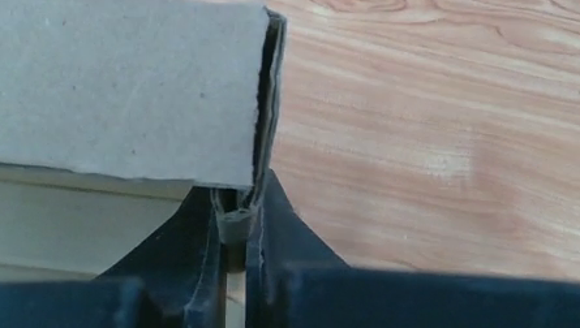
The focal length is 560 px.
> What depth does the camera see pixel 452,117 at? Measure in centimeters. Round it. Reply in plain English.
The z-distance from the camera to pixel 452,117 is 23 cm.
> What depth does the camera see pixel 503,260 at? Measure in centimeters. Round it. Reply in plain English.
The z-distance from the camera to pixel 503,260 is 22 cm.
> What depth does the camera see pixel 276,207 at? Measure in centimeters. Round it. Reply in plain English.
The z-distance from the camera to pixel 276,207 is 11 cm.
> What depth does the camera see pixel 352,113 at? Measure in centimeters. Round it. Reply in plain English.
The z-distance from the camera to pixel 352,113 is 22 cm.
> What depth does the camera see pixel 64,220 at? Measure in centimeters. Round it. Reply in plain English.
The z-distance from the camera to pixel 64,220 is 19 cm.
